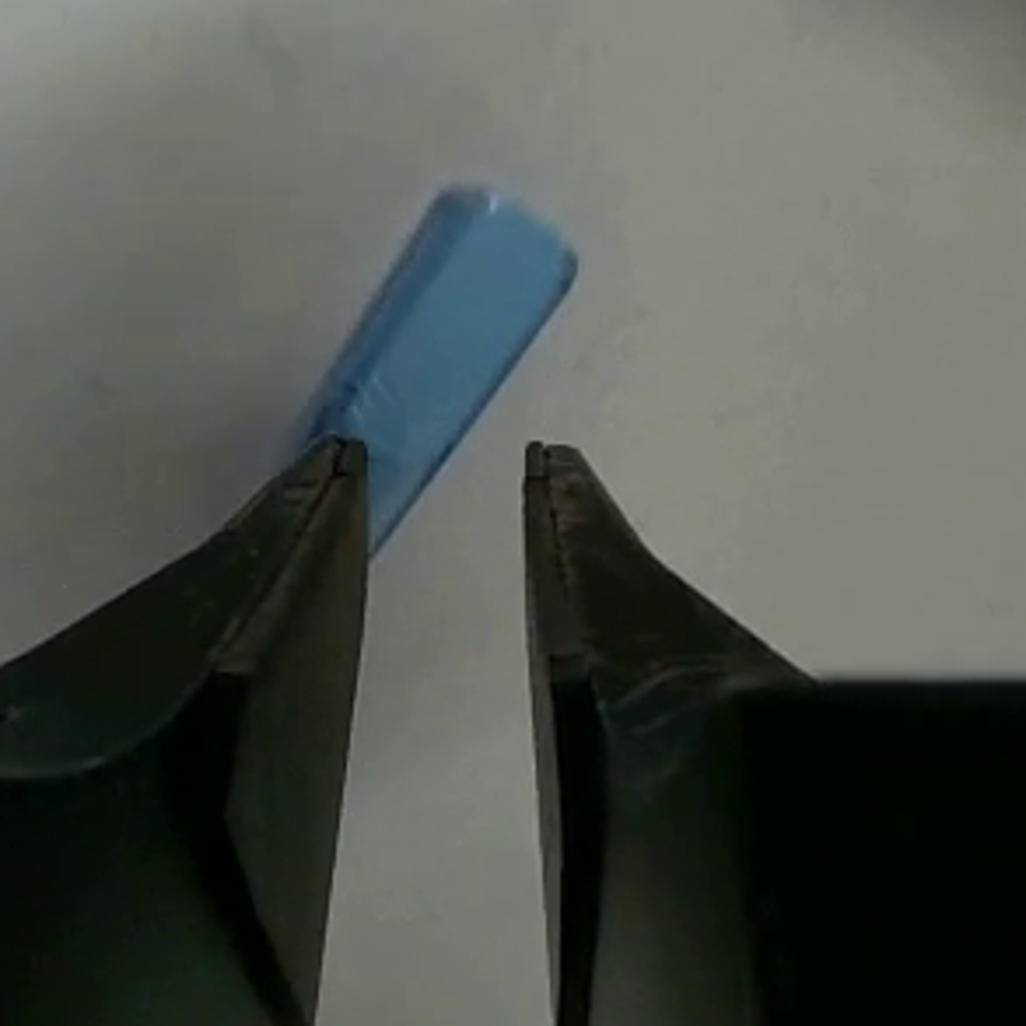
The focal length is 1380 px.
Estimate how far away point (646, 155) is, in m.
0.252
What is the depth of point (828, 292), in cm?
26.9
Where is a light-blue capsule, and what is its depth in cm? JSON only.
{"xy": [449, 344], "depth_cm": 23.7}
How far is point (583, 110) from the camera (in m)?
0.246
